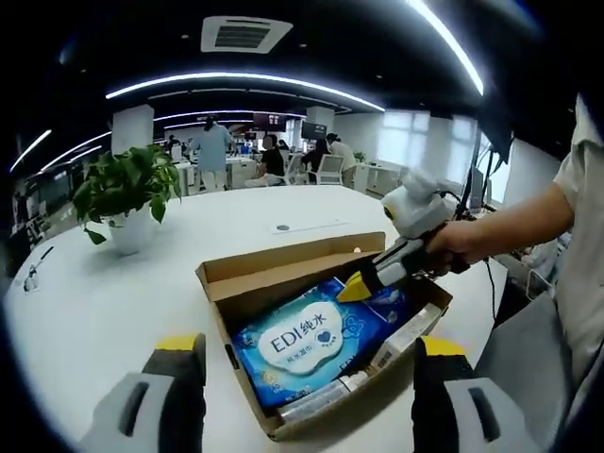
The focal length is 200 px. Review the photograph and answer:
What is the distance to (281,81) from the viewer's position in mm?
3309

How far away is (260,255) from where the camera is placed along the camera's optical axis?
38.1cm

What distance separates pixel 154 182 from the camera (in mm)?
380

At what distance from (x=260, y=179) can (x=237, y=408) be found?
2762mm

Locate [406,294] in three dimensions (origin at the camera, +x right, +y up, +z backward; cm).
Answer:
(15.3, -7.9, -28.7)

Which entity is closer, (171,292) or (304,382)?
(304,382)

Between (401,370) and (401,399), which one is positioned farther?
(401,370)

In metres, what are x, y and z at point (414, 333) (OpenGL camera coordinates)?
(0.131, -0.111, -0.209)

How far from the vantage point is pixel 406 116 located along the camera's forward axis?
3.844m

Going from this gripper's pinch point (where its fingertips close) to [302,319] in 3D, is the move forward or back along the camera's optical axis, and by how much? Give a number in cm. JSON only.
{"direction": "forward", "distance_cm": 11.1}

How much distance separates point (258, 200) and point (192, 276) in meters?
0.558

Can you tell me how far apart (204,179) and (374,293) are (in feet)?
9.275

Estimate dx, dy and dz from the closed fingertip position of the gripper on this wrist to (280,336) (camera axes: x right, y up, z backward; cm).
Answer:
(-3.4, -5.8, -9.5)

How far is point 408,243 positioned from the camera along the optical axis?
0.742ft

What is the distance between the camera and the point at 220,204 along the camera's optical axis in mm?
778

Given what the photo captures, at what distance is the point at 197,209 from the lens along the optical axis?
2.318ft

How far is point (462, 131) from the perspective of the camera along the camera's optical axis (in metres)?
2.799

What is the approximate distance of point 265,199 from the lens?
0.874 metres

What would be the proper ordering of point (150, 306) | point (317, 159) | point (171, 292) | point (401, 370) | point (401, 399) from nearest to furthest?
1. point (401, 399)
2. point (401, 370)
3. point (150, 306)
4. point (171, 292)
5. point (317, 159)

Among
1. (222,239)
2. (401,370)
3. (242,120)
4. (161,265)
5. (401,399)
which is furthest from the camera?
(242,120)

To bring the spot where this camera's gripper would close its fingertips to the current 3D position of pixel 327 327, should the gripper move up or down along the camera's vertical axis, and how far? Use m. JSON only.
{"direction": "down", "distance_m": 0.051}

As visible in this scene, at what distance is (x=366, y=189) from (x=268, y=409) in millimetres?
4843

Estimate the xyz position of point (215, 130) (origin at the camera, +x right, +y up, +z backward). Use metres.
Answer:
(-1.262, 1.522, -2.088)

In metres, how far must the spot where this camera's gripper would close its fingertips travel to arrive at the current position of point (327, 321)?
0.122

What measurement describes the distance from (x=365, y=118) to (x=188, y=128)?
5392 millimetres

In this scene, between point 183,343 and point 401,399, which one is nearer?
point 183,343

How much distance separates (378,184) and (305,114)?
3.561 metres
